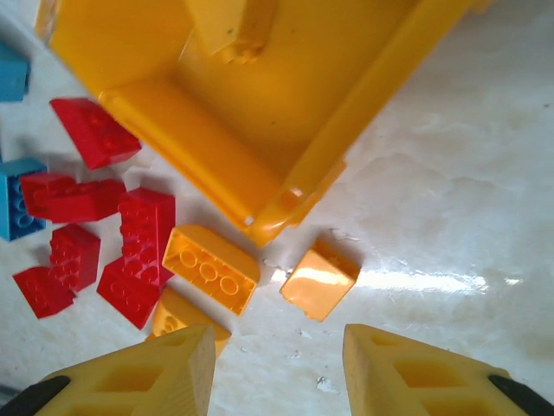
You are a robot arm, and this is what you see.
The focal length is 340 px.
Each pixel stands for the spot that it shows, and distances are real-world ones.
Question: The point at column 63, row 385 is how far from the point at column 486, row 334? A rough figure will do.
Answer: about 20 cm

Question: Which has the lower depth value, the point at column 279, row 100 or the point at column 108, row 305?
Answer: the point at column 279, row 100

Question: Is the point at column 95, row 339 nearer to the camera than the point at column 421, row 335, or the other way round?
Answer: the point at column 421, row 335

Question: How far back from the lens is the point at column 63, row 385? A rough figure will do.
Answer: about 6 cm

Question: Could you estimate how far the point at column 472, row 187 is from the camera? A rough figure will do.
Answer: about 16 cm

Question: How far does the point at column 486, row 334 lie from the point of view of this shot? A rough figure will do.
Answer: about 18 cm

